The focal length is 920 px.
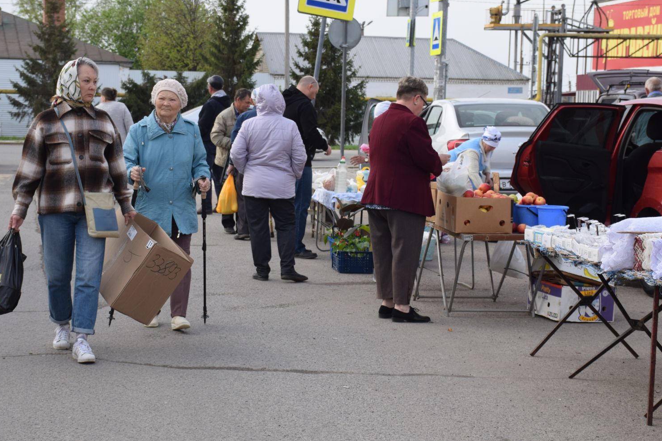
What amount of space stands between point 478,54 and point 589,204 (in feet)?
228

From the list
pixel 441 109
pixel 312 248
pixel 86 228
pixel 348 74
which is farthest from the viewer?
pixel 348 74

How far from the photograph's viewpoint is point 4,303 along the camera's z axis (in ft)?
18.3

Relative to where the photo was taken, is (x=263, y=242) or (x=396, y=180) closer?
(x=396, y=180)

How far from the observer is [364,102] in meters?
40.7

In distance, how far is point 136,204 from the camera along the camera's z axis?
22.2 ft

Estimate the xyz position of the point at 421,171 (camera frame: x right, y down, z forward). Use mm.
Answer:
(699, -383, 7158)

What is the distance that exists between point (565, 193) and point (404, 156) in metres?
2.82

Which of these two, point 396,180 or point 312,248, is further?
point 312,248

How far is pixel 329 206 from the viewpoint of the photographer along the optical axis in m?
10.2

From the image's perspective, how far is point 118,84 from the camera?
6093cm

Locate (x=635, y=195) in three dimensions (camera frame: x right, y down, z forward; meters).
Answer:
(2.94, -0.24, 8.96)

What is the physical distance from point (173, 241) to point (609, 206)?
4610 millimetres

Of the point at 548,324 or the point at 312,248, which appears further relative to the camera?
the point at 312,248

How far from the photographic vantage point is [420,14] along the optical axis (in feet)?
86.6

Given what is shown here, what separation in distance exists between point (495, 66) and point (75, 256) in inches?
2844

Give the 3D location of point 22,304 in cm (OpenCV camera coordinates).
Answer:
(-258, 71, 768)

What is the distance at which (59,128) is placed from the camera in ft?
19.0

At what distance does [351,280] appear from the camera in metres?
9.27

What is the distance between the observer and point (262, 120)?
8.88m

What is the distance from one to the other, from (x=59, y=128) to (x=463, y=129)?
7881 mm

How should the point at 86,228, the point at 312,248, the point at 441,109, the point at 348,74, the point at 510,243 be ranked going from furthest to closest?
the point at 348,74 → the point at 441,109 → the point at 312,248 → the point at 510,243 → the point at 86,228

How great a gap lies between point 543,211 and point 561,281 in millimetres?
679
